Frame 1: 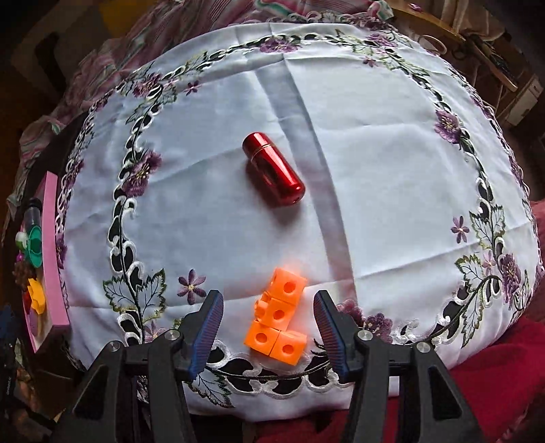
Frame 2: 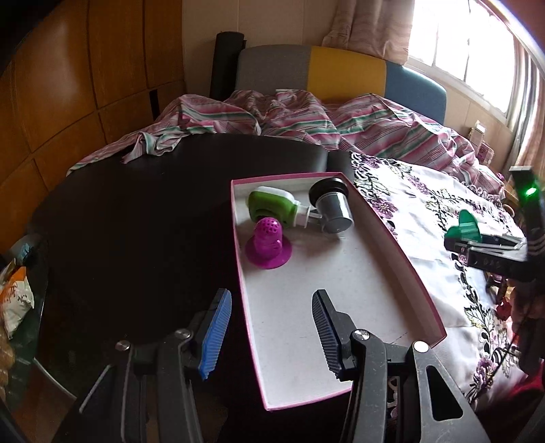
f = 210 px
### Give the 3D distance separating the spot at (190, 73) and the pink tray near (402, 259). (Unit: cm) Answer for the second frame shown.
about 163.4 cm

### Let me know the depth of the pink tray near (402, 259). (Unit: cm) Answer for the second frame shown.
about 21.7 cm

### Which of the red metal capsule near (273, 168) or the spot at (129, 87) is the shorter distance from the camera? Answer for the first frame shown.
the red metal capsule near (273, 168)

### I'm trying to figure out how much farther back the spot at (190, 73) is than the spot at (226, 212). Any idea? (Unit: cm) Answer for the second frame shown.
about 74.3 cm

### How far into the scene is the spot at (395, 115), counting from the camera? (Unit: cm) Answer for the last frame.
about 60.1 cm

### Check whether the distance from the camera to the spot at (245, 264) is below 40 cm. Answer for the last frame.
yes

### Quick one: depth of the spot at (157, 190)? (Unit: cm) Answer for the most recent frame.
about 36.1 cm

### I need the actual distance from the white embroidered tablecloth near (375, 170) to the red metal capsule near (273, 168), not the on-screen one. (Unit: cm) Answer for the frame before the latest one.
about 9.7 cm

